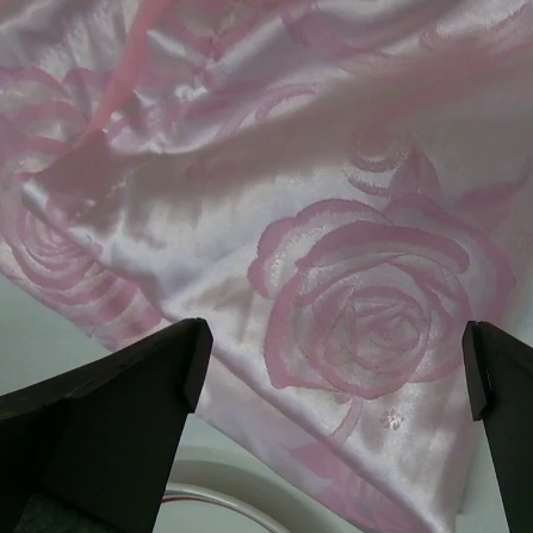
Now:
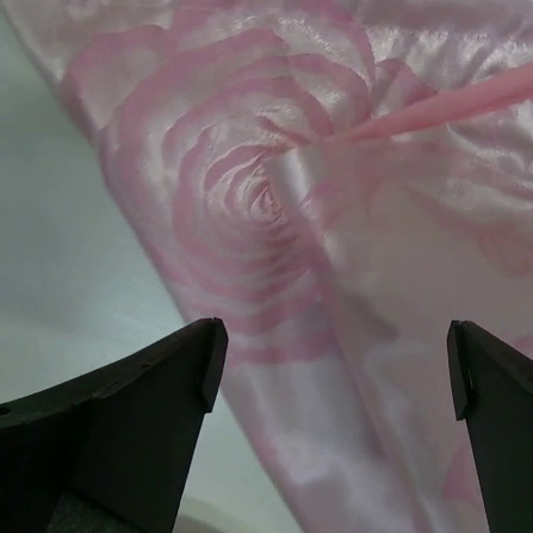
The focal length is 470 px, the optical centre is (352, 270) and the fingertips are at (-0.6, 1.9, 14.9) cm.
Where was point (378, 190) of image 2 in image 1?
[121, 175]
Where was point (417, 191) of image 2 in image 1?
[145, 156]
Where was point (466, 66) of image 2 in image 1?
[116, 34]
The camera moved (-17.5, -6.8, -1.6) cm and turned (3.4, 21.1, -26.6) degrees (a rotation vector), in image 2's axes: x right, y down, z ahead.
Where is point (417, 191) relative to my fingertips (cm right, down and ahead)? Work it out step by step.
Same point in image 1: (145, 156)
Lens distortion: small
Corrected for the turn = (145, 156) rotated by (-3.4, -21.1, 26.6) degrees = (-5, 17)
Shift in x = -5 - 417 = -422 px
Pixels from centre = -5 - 352 = -357 px
Depth = (focal length * move right - pixels from centre * move ahead) / shift = (470 * (-17.5) - (-357) * (-1.6)) / (-422) = (-8225 - 571.2) / (-422) = -8796.2 / (-422) = 20.8 cm
Right of the camera = (x - centre x) * depth / focal length = (417 - 352) * 20.8 / 470 = 2.9 cm
Down from the camera = (y - centre y) * depth / focal length = (191 - 270) * 20.8 / 470 = -3.5 cm
From the fingertips = (right, down, depth) - fingertips = (2.9, -3.5, 20.8) - (-0.6, 1.9, 14.9) = (3.5, -5.4, 5.9) cm
Would the fingertips close on that exact spot? no
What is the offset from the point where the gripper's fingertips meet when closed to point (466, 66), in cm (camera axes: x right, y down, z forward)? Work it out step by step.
Same point in image 1: (116, 34)
Lens distortion: small
Corrected for the turn = (116, 34) rotated by (-3.4, -21.1, 26.6) degrees = (35, -125)
Shift in x = 35 - 466 = -431 px
Pixels from centre = 35 - 352 = -317 px
Depth = (focal length * move right - pixels from centre * move ahead) / shift = (470 * (-17.5) - (-317) * (-1.6)) / (-431) = (-8225 - 507.2) / (-431) = -8732.2 / (-431) = 20.3 cm
Right of the camera = (x - centre x) * depth / focal length = (466 - 352) * 20.3 / 470 = 4.9 cm
Down from the camera = (y - centre y) * depth / focal length = (66 - 270) * 20.3 / 470 = -8.8 cm
From the fingertips = (right, down, depth) - fingertips = (4.9, -8.8, 20.3) - (-0.6, 1.9, 14.9) = (5.5, -10.7, 5.4) cm
Would the fingertips close on that exact spot? no
